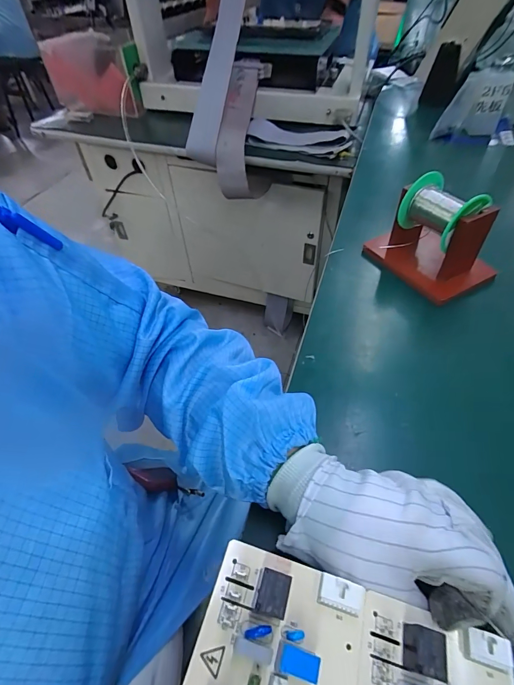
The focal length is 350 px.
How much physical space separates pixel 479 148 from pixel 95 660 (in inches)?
38.44

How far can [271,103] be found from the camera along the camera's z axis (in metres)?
0.901

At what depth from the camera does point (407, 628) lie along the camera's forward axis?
0.187 m

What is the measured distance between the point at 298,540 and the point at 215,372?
0.132 metres

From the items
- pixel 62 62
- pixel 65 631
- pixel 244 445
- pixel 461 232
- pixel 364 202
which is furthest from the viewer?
pixel 62 62

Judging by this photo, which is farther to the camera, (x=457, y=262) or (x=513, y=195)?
(x=513, y=195)

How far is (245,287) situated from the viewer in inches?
51.58

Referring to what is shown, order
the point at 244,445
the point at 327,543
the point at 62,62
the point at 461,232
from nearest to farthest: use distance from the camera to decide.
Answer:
the point at 327,543 → the point at 244,445 → the point at 461,232 → the point at 62,62

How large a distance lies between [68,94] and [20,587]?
1376mm

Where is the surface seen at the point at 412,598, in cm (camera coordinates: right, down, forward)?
(8.8, 14.5, 19.4)

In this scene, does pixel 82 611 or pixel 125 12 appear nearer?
pixel 82 611

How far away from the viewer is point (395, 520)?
0.645ft

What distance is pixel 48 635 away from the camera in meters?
0.156

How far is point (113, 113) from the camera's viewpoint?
3.471 feet

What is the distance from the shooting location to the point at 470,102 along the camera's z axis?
2.252ft

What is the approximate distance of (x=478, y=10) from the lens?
0.724 m

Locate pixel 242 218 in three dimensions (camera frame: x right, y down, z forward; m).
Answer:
(-0.045, -0.393, 1.112)

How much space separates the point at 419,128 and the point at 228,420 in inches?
33.34

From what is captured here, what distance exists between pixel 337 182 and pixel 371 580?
934 millimetres

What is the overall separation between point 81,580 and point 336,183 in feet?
3.199

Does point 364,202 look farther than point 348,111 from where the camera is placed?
No

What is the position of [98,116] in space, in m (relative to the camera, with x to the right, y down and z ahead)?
(-0.463, -0.665, 1.046)

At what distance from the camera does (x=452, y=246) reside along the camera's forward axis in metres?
0.392
